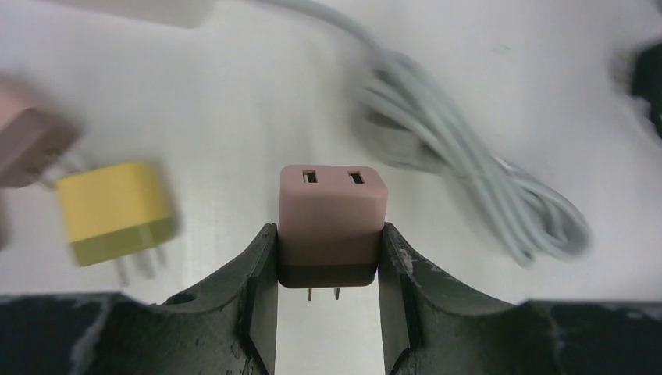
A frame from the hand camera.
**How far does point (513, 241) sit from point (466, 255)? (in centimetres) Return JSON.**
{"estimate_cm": 3.4}

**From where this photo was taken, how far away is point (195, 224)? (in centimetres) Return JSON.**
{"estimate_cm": 19.4}

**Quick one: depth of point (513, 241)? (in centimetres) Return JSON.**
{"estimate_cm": 19.9}

